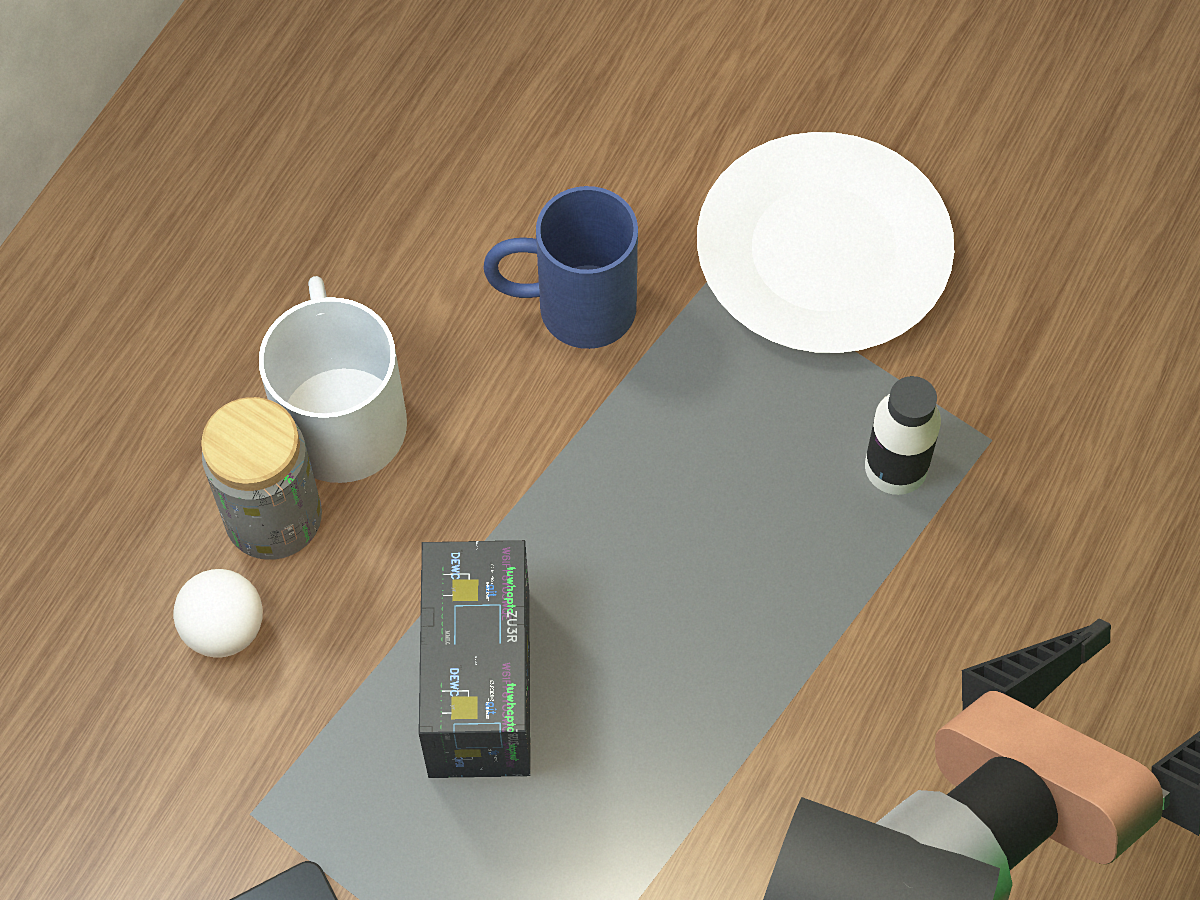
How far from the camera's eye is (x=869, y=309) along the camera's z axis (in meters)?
1.647

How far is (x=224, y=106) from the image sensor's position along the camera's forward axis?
173.4 cm

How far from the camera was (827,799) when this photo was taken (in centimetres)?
150.0

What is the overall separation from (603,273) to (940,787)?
1.298 ft

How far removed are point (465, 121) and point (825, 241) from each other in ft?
0.911

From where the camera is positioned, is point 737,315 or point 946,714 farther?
point 737,315

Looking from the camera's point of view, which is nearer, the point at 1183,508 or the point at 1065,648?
the point at 1065,648

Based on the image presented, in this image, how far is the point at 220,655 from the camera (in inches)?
59.74

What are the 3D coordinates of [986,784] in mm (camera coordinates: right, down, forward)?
(207, 179, 1273)

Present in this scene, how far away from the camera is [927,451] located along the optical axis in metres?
1.544

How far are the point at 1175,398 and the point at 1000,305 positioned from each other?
13.6cm

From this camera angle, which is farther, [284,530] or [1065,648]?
[284,530]

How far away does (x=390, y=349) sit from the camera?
1.533 metres

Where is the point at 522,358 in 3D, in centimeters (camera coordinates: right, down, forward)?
(-5.4, -6.3, 164.0)

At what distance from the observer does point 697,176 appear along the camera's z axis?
1.705 meters

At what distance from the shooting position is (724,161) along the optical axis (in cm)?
171.0

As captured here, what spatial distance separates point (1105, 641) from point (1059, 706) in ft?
0.419

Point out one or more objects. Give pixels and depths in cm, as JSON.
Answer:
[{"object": "ball", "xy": [218, 613], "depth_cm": 149.9}, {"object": "plate", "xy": [825, 242], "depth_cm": 167.5}]
